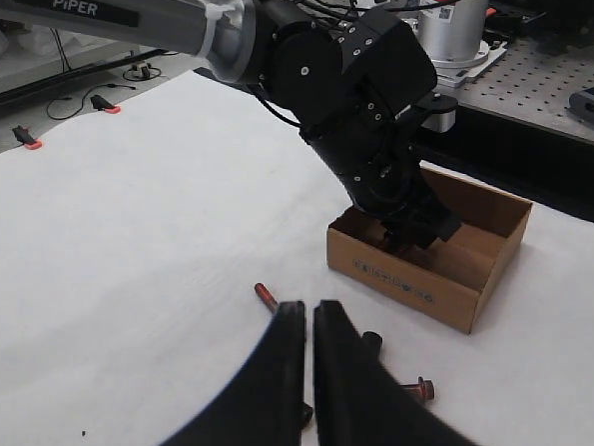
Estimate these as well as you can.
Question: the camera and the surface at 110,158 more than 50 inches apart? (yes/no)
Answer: no

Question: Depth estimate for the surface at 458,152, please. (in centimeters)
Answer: The surface at 458,152 sits about 68.0 centimeters away.

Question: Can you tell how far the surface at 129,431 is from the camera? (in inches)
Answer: 15.0 inches or so.

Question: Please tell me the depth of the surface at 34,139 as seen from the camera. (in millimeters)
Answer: It's about 719 millimeters away.

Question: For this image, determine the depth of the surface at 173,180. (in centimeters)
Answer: Looks like 63.3 centimeters.

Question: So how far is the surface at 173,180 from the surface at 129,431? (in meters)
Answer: Looks like 0.331 meters.

